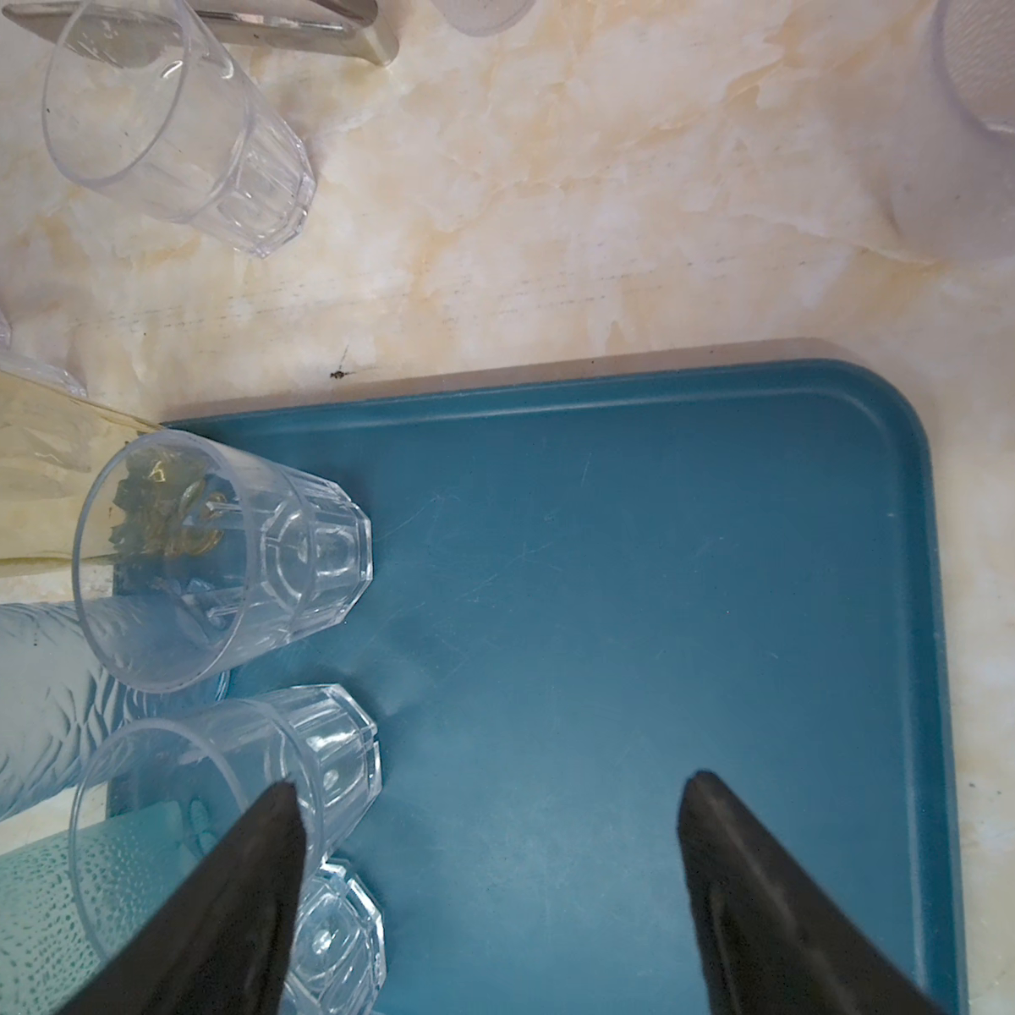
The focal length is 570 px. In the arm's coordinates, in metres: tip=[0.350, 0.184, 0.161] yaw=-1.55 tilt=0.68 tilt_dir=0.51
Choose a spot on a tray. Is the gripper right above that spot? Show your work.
Tray: at (651, 600)
Where the gripper would land: (625, 671)
Offset right in the picture ≈ 0.012 m
Offset up in the picture ≈ 0.027 m
Picture right, in the arm's axes = (cos(yaw), sin(yaw)) = (cos(-1.55), sin(-1.55)) = (0.021, -1.000)
Picture up, in the arm's axes = (-sin(yaw), cos(yaw)) = (1.000, 0.021)
Move = offset right × picture right + offset up × picture up = 0.012 × (0.021, -1.000) + 0.027 × (1.000, 0.021) = (0.027, -0.011) m
Goal = tip + move = (0.350, 0.184) + (0.027, -0.011) = (0.377, 0.173) m
Distance to move = √(0.027² + (-0.011)²) = 0.029 m
Lined up (within 0.02 m)? 0.029 ≥ 0.02, so no
